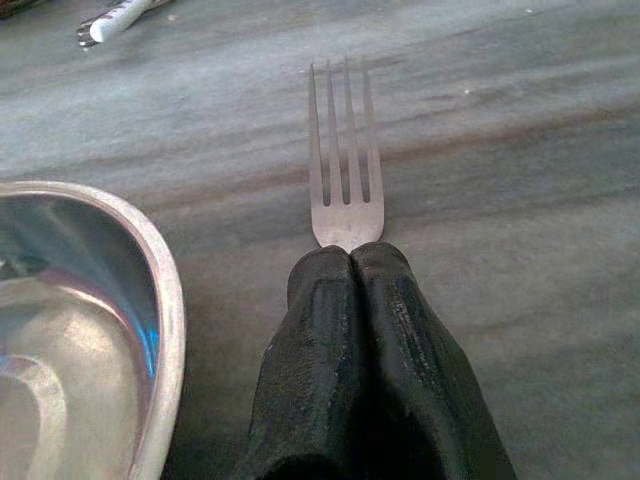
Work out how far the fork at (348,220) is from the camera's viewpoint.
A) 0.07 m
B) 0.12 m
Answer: B) 0.12 m
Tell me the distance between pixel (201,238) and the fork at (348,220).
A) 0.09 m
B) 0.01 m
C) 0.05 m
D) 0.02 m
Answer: C) 0.05 m
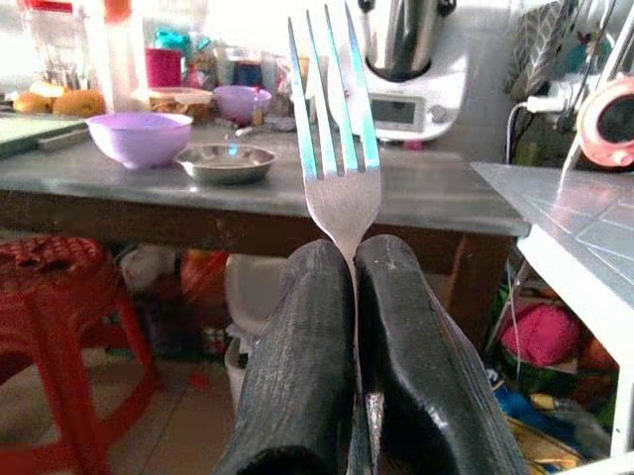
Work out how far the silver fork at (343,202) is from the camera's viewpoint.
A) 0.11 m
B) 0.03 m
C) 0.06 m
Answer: A) 0.11 m
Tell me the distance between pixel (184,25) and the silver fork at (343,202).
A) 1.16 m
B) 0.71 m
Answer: A) 1.16 m
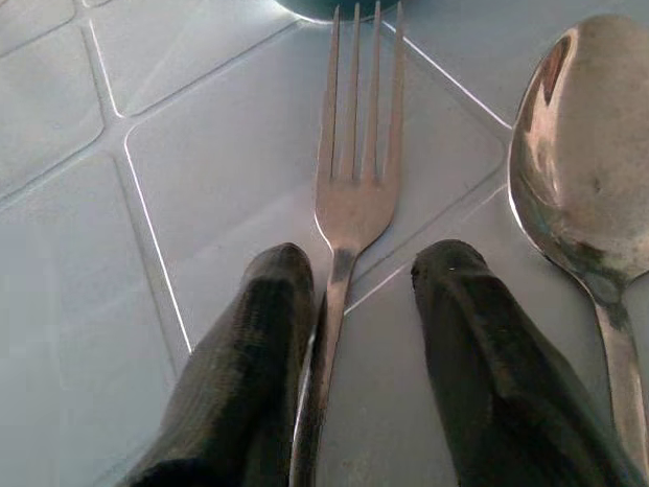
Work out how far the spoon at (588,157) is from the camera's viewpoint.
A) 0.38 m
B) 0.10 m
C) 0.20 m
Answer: B) 0.10 m
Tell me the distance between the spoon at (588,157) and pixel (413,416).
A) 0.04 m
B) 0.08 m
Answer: B) 0.08 m
